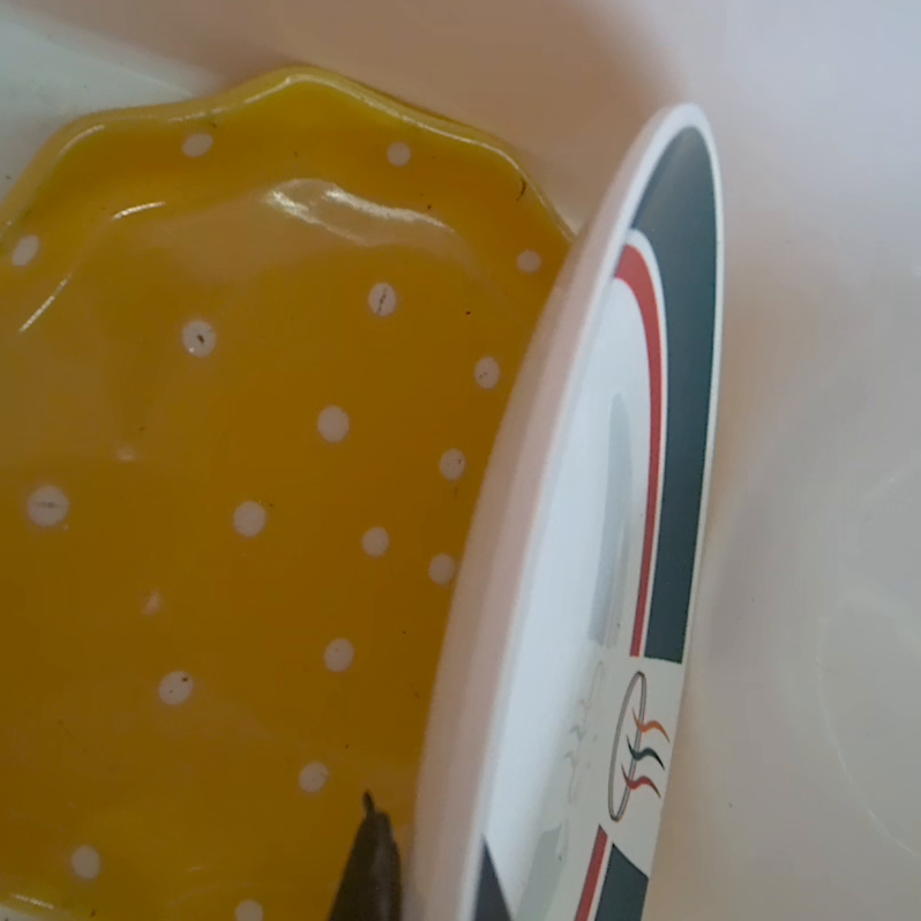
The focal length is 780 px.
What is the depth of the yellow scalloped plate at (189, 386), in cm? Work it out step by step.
True span ≈ 17.9 cm
Edges: (52, 913), (281, 70)
Span in pixels = √((281 − 52)² + (913 − 70)²) = 874 px
Depth = focal length × true span / span in pixels = 780 × 17.9 / 874 = 16.0 cm
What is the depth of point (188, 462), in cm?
17.7
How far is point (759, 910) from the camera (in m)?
0.189
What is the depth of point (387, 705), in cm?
20.1
